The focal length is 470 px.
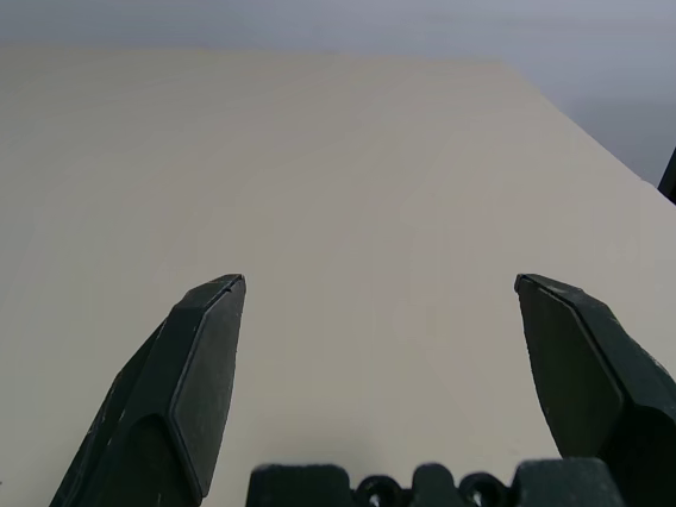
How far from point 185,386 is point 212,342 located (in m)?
0.018

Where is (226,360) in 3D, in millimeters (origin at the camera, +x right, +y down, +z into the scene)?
(-25, 24, 105)

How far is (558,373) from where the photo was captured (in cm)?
10.0

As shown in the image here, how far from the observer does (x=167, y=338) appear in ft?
0.290

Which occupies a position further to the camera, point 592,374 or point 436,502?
point 592,374

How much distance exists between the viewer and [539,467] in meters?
0.061

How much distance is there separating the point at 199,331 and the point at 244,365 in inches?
6.14

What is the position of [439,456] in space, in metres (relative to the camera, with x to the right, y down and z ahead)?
(0.044, 0.088, 0.199)

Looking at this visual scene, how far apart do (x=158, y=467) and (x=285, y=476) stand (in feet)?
0.084

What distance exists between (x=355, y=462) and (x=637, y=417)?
0.139 m

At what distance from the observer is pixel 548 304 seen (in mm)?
108

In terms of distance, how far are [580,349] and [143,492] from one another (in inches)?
3.28

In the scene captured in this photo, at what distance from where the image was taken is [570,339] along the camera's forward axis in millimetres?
96

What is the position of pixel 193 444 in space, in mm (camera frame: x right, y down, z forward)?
(-25, 33, 80)

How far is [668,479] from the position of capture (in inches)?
2.80

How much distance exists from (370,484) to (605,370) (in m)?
0.049

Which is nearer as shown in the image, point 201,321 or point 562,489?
point 562,489

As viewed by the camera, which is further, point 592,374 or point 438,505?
point 592,374

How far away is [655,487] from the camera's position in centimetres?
7.3

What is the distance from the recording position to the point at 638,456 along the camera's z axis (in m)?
0.077

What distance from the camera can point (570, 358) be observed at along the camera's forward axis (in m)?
0.096
